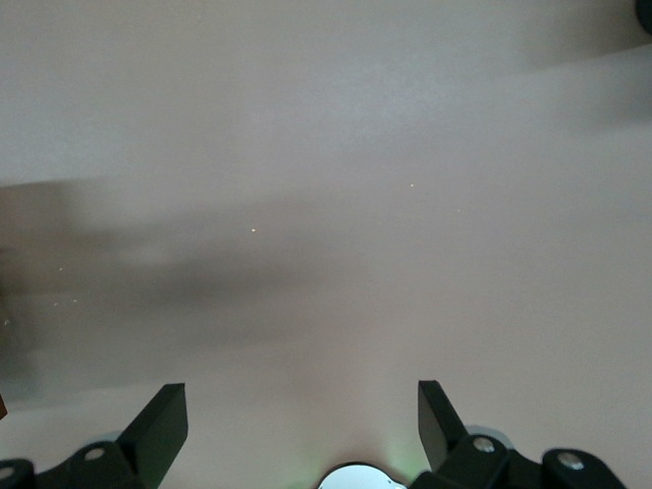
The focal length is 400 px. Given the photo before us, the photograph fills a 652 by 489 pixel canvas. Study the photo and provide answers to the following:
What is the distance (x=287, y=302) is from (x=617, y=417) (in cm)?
61.1

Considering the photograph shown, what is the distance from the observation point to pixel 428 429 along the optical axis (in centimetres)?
13.8

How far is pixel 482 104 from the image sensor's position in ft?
1.81

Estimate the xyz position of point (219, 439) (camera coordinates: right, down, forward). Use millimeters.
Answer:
(-194, 344, 697)

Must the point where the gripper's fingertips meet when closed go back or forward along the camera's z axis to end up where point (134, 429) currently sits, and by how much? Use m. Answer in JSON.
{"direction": "back", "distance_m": 0.048}

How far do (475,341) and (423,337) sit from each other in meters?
0.09

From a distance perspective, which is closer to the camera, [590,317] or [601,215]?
[601,215]

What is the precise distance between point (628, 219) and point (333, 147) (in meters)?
0.46

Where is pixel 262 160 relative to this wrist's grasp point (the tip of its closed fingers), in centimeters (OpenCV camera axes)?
(-8.5, -18.4, 40.8)

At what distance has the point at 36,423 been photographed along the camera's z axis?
689mm

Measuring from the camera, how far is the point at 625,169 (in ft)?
1.88

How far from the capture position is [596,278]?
617mm

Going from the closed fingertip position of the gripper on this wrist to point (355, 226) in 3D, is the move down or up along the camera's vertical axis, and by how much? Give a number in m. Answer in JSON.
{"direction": "up", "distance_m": 0.089}

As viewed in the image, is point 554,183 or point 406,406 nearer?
point 554,183

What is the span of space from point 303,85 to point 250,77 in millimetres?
74

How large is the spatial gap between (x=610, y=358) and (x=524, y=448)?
0.720 feet

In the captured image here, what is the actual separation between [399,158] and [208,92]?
286 millimetres

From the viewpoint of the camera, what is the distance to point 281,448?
0.70 m

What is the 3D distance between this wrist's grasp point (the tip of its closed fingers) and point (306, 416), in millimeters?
571

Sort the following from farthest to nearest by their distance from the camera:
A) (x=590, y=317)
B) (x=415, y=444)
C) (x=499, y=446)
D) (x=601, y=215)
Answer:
(x=415, y=444) → (x=590, y=317) → (x=601, y=215) → (x=499, y=446)

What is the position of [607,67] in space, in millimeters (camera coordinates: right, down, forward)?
(384, -246, 537)

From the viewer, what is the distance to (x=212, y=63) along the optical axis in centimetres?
53.8

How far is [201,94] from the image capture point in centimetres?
54.8

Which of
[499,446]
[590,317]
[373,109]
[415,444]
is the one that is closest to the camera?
[499,446]

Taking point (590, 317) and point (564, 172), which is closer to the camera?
point (564, 172)

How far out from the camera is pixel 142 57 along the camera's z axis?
53.5cm

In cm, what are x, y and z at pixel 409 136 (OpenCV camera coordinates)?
(11.5, -15.7, 56.2)
